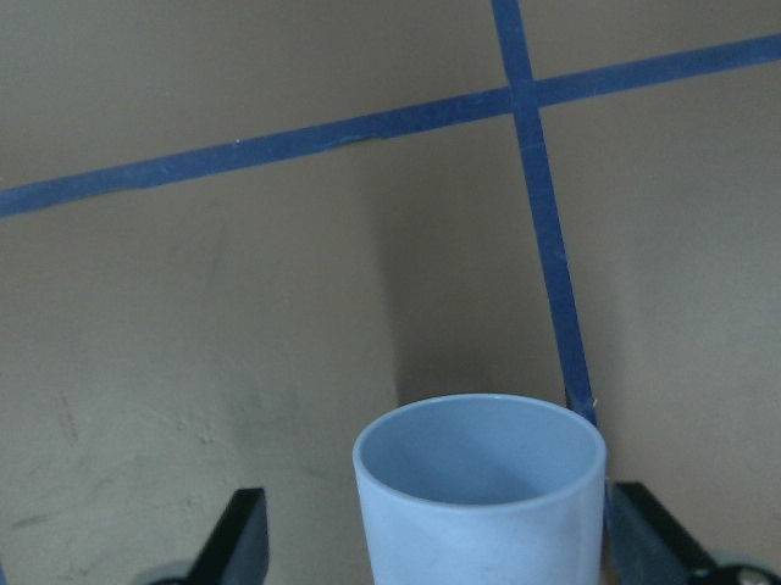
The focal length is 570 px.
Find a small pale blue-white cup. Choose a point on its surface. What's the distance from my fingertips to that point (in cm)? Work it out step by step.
Where the fingertips would meet: at (435, 498), depth ~ 16.0 cm
Small pale blue-white cup: at (478, 521), depth ~ 14.5 cm
Forward = object depth - fingertip depth = 14.5 - 16.0 = -1.5 cm
Right of the fingertips ~ 1.0 cm
Down from the fingertips ~ 0.0 cm
Straight-line distance = sqrt(forward**2 + right**2 + down**2) = sqrt((-1.5)**2 + 1.0**2 + 0.0**2) = 1.8 cm
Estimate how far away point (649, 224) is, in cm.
21.7
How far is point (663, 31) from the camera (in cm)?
21.1
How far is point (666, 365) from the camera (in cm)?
22.3
